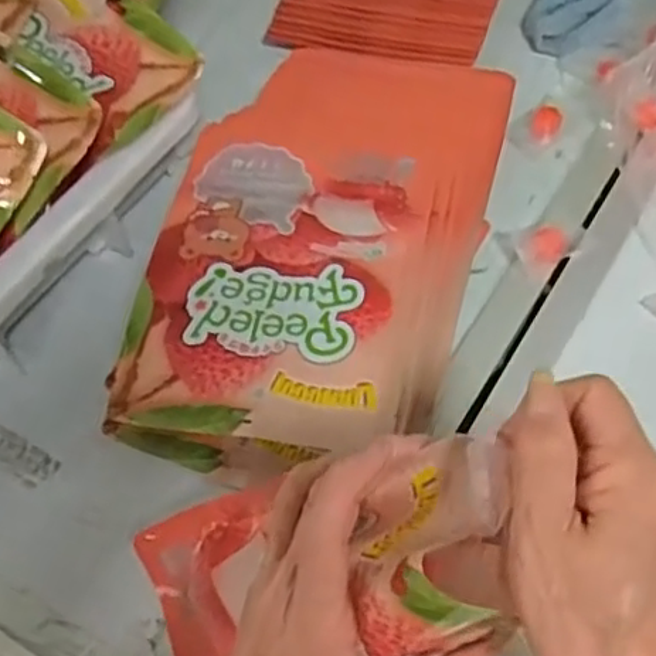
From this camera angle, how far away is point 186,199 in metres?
0.525

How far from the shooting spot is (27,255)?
47.0cm

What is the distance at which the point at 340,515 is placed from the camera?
0.874 ft

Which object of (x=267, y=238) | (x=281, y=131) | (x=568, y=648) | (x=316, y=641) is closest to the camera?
(x=568, y=648)

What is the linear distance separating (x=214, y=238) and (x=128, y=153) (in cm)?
7.1

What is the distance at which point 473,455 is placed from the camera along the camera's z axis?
11.04 inches

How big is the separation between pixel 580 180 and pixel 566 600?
1.226 ft

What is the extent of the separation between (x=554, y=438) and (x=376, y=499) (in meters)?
0.102

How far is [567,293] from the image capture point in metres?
0.499

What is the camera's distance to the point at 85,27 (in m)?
0.525

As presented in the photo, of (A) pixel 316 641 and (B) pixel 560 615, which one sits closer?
(B) pixel 560 615

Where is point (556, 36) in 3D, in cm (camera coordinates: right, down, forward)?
(17.2, -21.8, 61.4)

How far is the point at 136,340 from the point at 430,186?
0.667 ft

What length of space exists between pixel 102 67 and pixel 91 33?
0.025m

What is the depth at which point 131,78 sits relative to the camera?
511 millimetres

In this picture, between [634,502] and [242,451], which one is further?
[242,451]

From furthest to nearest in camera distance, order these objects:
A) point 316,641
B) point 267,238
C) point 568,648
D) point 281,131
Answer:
point 281,131 → point 267,238 → point 316,641 → point 568,648

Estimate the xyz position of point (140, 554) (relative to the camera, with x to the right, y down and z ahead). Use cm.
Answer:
(-10.0, 12.2, 43.2)

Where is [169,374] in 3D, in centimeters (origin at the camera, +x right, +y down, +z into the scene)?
(-8.7, 2.7, 45.5)

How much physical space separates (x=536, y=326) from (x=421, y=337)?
89 mm

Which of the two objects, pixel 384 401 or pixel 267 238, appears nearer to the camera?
pixel 384 401

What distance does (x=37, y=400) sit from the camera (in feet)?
1.657

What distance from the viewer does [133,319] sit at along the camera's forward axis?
1.545ft
